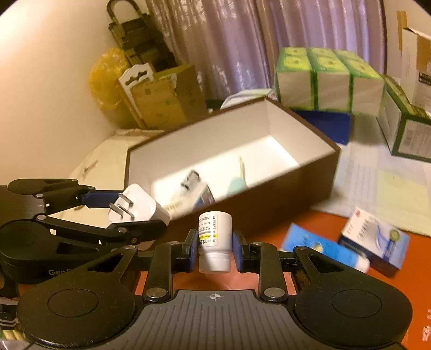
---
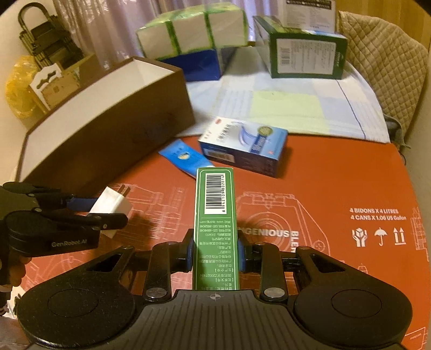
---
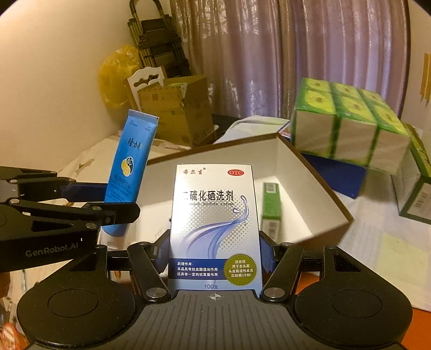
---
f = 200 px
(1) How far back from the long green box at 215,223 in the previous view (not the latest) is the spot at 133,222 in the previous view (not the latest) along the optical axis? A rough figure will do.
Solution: approx. 15 cm
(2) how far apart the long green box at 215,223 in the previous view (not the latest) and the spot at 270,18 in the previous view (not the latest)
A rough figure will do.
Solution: approx. 63 cm
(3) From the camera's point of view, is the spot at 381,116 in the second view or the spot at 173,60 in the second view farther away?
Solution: the spot at 173,60 in the second view
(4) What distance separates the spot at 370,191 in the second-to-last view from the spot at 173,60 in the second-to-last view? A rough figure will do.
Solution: approx. 49 cm
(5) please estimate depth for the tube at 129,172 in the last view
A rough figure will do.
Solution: approx. 17 cm
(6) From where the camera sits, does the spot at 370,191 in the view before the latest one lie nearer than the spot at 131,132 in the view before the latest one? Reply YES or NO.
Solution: YES
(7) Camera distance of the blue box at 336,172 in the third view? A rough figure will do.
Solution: approx. 37 cm
